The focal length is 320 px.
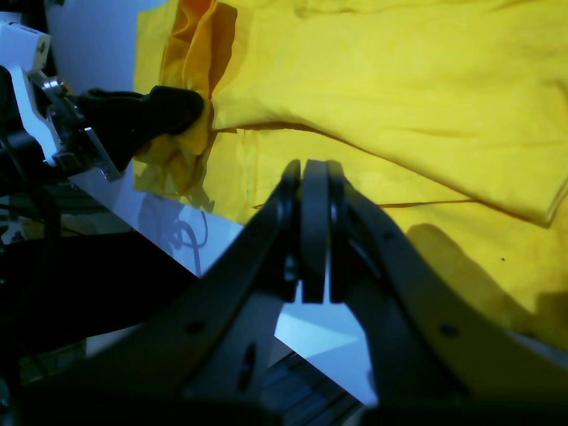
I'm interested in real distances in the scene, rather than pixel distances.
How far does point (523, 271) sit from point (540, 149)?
0.198 ft

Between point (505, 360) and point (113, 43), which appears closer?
point (505, 360)

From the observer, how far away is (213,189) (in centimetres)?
35.0

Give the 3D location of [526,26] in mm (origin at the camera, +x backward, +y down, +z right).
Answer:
(-144, -90, 117)

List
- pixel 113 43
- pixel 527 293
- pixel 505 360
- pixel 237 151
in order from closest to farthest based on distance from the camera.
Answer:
pixel 505 360
pixel 527 293
pixel 237 151
pixel 113 43

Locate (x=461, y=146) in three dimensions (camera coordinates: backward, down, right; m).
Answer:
(-0.165, -0.036, 0.095)

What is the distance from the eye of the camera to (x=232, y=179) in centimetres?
32.4

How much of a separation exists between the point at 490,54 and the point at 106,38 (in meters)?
0.600

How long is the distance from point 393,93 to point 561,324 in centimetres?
15.1

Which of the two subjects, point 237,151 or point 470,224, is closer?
point 470,224

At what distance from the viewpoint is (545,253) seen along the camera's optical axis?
0.144m

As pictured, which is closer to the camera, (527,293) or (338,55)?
(527,293)

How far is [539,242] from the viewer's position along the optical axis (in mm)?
145

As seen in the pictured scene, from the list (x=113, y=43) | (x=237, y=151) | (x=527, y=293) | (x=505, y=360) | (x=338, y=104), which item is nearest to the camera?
(x=505, y=360)

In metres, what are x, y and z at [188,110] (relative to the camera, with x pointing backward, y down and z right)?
(-0.322, -0.098, -0.090)

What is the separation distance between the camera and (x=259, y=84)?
0.273m

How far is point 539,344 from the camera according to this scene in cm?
14.9

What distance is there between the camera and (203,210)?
370 mm

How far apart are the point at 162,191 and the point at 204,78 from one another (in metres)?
0.150

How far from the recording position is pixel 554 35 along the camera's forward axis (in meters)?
0.136

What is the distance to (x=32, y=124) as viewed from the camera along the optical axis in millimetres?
285

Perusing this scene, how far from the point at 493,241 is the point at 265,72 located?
21.6 centimetres

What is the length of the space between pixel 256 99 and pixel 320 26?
7.4 cm
